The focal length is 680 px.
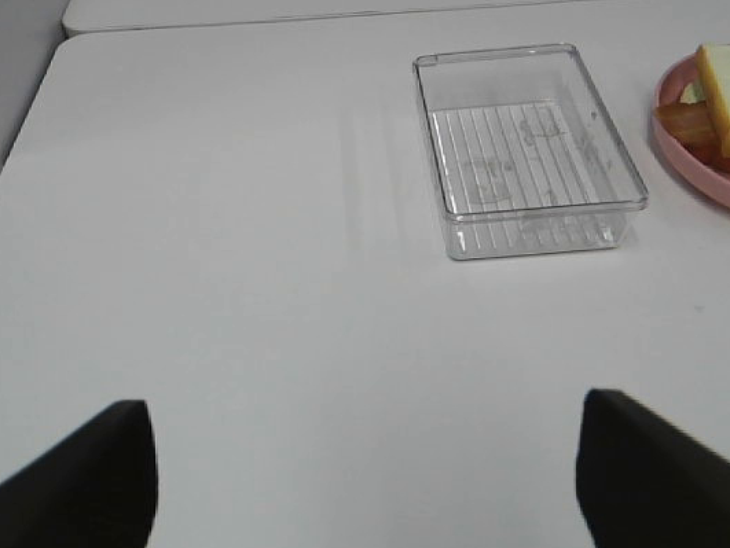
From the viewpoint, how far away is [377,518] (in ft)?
1.169

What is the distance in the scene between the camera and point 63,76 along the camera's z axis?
0.633 metres

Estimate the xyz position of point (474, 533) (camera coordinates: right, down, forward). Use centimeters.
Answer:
(5.6, 13.2, 35.0)

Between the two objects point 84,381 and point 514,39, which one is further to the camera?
point 514,39

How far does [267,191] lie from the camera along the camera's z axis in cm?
52.3

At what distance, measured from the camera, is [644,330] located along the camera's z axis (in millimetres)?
430

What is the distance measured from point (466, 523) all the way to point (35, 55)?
0.572 meters

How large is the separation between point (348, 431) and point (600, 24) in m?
0.494

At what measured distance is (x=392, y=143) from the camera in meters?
0.558

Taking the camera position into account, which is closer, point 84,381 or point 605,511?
point 605,511

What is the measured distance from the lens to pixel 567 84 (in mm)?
560

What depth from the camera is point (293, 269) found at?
0.471 m

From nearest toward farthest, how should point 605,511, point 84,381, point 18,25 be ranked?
1. point 605,511
2. point 84,381
3. point 18,25

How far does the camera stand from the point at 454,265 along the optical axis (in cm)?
47.0

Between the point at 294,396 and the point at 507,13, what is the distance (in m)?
0.473

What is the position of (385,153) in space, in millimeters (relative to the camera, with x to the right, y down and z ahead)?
(17, -99, 551)

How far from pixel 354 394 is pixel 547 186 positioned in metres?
0.232

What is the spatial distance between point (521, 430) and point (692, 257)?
0.187 meters

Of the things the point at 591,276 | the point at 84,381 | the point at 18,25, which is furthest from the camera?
the point at 18,25

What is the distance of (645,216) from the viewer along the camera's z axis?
1.627ft

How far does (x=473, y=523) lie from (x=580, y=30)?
0.498 m

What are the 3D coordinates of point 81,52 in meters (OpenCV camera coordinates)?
(-0.274, -0.214, 0.658)

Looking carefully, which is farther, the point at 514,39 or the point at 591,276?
the point at 514,39
